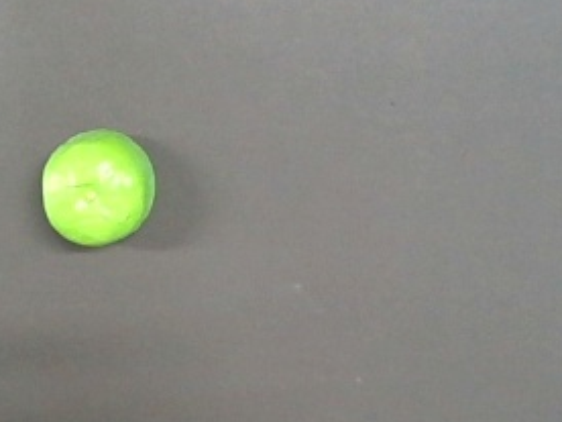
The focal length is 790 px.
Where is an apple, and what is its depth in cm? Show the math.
Position in the image: (96, 186)
Edges: (98, 129), (98, 247)
Apparent size = 247 - 129 = 118 px
Real size ≈ 7.7 cm
Distance from the camera = focal length × real size / apparent size = 790 × 7.7 / 118 = 51.6 cm
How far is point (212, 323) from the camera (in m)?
0.589
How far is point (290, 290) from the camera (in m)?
0.583
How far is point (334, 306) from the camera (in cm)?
58.5
